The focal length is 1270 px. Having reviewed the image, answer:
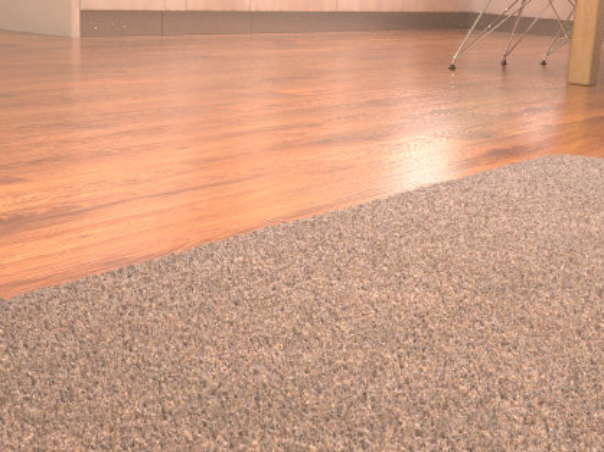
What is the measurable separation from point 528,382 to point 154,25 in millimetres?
4292

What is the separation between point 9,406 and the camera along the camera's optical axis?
85 centimetres

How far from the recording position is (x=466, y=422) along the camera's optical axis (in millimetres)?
859

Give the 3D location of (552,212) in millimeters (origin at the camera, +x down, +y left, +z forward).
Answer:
(-18, -335, 1701)

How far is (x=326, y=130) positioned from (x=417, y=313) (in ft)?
4.77

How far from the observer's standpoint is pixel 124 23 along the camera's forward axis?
16.2 ft

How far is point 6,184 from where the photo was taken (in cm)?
177

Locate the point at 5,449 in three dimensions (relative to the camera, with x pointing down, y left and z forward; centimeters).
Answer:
(14, 18, 77)

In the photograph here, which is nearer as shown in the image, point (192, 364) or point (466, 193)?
point (192, 364)

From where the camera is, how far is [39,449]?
2.55 ft

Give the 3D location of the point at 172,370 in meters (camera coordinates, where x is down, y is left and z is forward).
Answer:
(0.11, 0.10, 0.93)

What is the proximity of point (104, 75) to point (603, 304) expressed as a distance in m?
2.35

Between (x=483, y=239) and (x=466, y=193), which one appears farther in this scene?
(x=466, y=193)

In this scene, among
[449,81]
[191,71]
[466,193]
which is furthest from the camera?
[449,81]

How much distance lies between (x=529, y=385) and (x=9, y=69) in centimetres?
262

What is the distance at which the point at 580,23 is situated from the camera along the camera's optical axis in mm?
4071

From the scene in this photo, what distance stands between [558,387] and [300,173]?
1.11m

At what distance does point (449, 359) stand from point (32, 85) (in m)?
2.19

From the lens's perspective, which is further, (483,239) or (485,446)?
(483,239)

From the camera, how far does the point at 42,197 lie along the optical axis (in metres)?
1.69

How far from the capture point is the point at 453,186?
183 cm

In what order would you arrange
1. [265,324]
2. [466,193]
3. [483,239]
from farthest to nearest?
1. [466,193]
2. [483,239]
3. [265,324]

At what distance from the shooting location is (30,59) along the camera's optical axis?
369 centimetres
